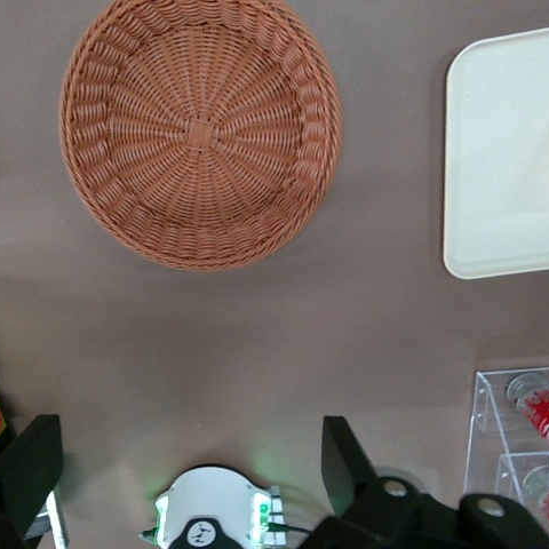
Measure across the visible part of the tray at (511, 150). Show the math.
True span ≈ 26.6 cm
Edges: (516, 33), (516, 272)
Apparent span = 272 - 33 = 239 px
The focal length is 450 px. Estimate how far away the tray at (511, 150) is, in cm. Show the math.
Depth = focal length · true span / apparent span = 450 · 26.6 / 239 = 50.1 cm
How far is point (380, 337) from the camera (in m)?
0.596
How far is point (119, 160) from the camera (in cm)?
51.4
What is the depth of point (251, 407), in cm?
65.5
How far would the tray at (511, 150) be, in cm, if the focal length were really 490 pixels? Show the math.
Depth = focal length · true span / apparent span = 490 · 26.6 / 239 = 54.5 cm
